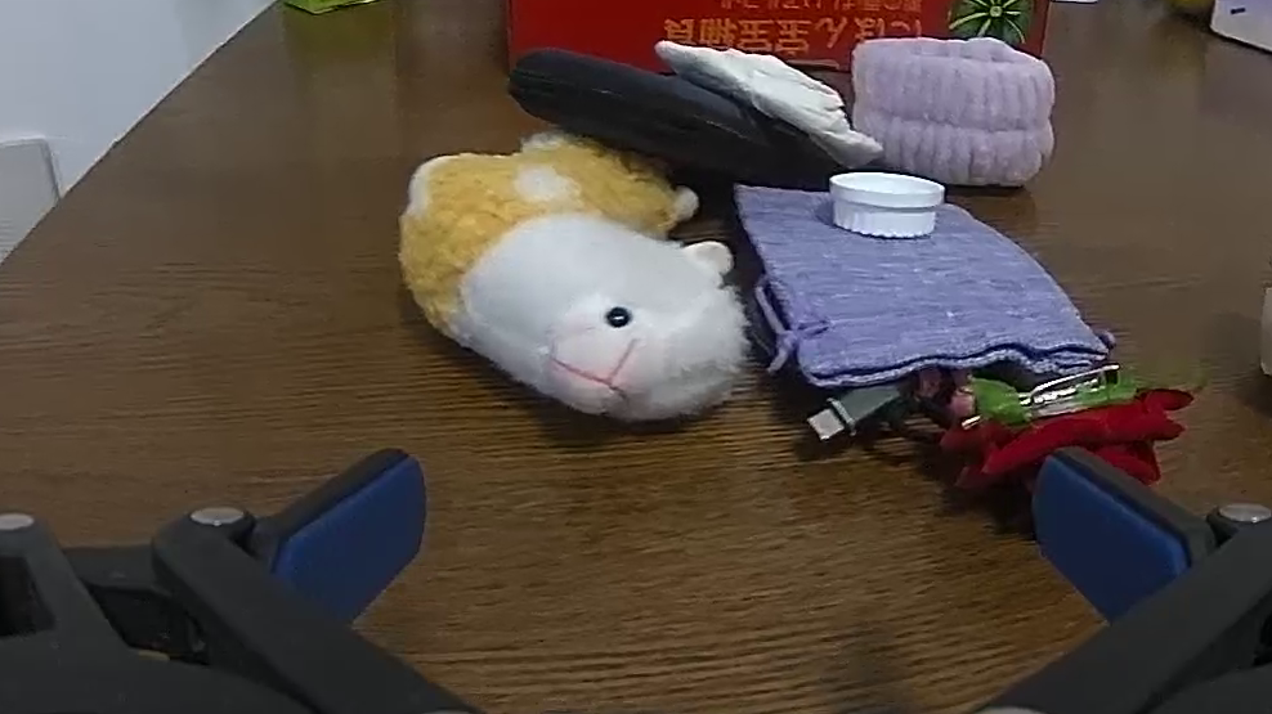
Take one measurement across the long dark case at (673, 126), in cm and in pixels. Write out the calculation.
True span ≈ 3.0 cm
Opposite edges: (660, 160), (691, 83)
Span in pixels = sqrt((691 - 660)^2 + (160 - 83)^2) = 83 px
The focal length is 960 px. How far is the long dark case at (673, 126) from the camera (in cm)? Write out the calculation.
Distance from the camera = focal length * true span / span in pixels = 960 * 3.0 / 83 = 34.7 cm
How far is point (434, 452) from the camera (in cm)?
25.7
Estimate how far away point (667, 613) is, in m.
0.211
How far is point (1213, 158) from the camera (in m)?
0.473
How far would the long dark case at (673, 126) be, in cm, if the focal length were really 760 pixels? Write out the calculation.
Distance from the camera = focal length * true span / span in pixels = 760 * 3.0 / 83 = 27.5 cm
